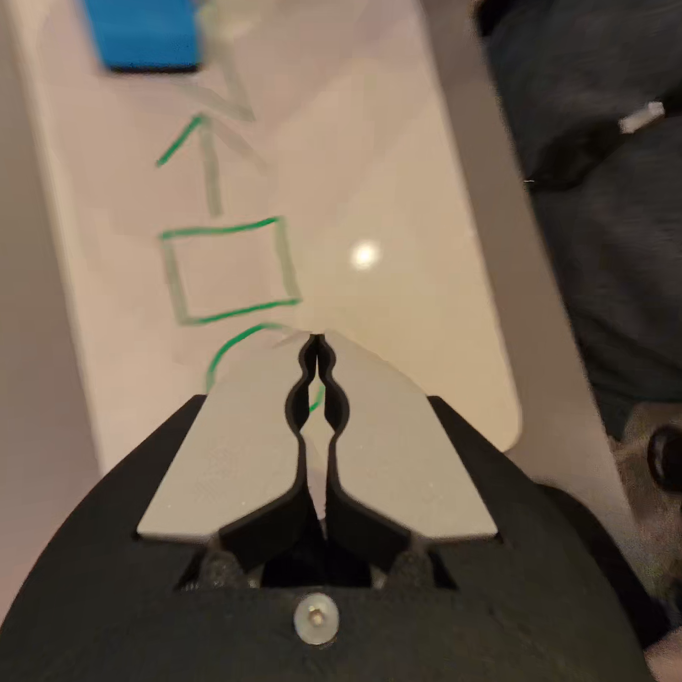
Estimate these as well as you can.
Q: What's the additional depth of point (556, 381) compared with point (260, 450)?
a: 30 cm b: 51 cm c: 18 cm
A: c: 18 cm
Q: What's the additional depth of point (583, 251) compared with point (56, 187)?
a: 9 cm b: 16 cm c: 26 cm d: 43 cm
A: a: 9 cm
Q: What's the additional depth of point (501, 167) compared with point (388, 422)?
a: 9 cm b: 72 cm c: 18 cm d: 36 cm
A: c: 18 cm
